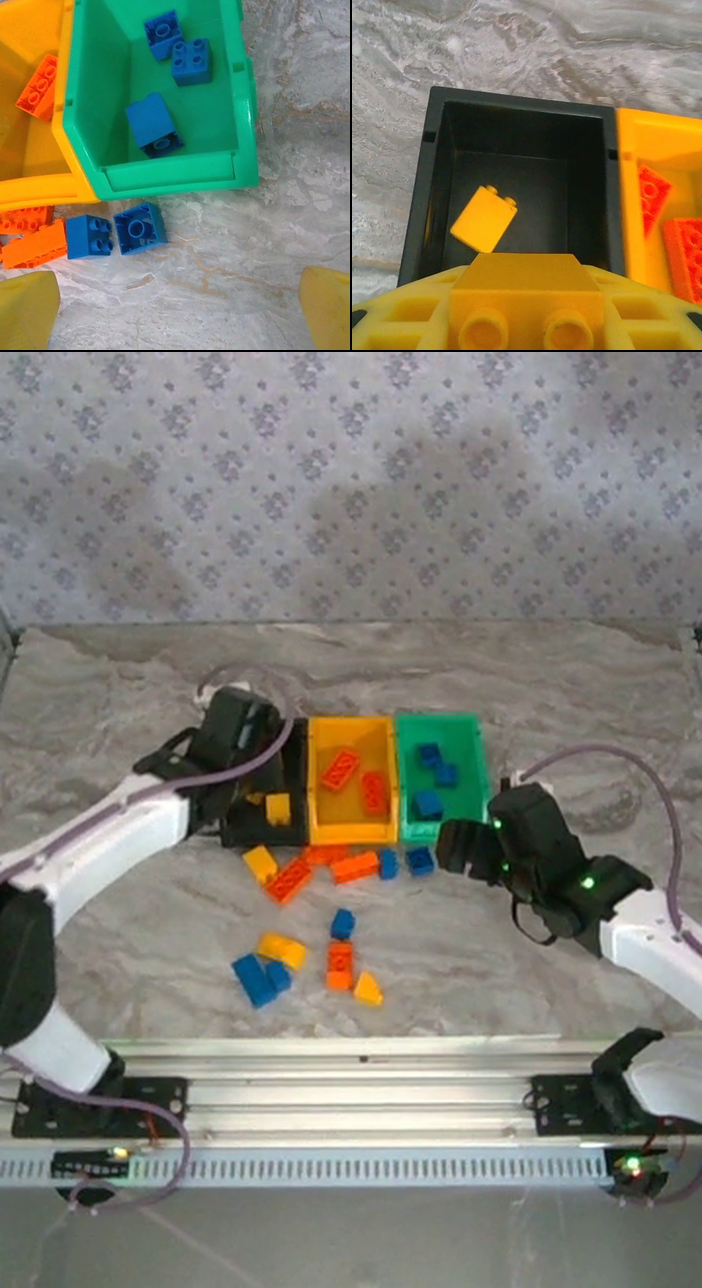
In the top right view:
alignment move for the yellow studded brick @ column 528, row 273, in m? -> Right 0.001 meters and up 0.024 meters.
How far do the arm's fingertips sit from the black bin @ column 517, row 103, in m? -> 0.118 meters.
